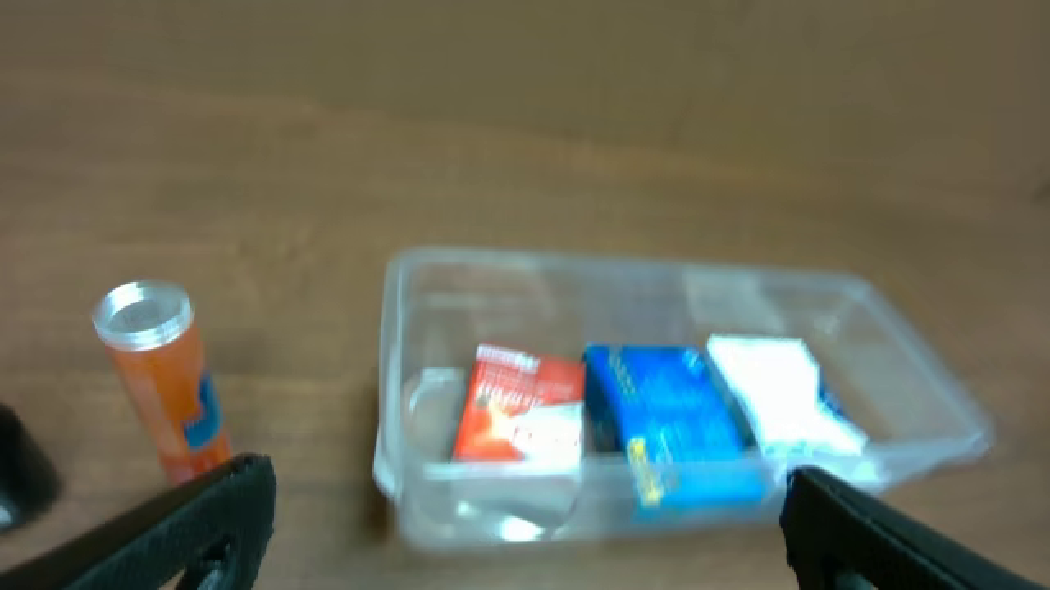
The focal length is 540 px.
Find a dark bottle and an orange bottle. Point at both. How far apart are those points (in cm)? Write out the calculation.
Dark bottle: pixel (27, 472), depth ≈ 24.1 cm
Orange bottle: pixel (143, 313), depth ≈ 18.1 cm
Difference in the image plane ≈ 12.2 cm
Depth difference = 24.1 − 18.1 = 6.0 cm
Distance = √(difference in the image plane² + depth difference²) = √(12.2² + 6.0²) = 13.6 cm
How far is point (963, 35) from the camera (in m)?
0.637
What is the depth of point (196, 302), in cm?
35.5
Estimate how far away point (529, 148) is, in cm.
61.1
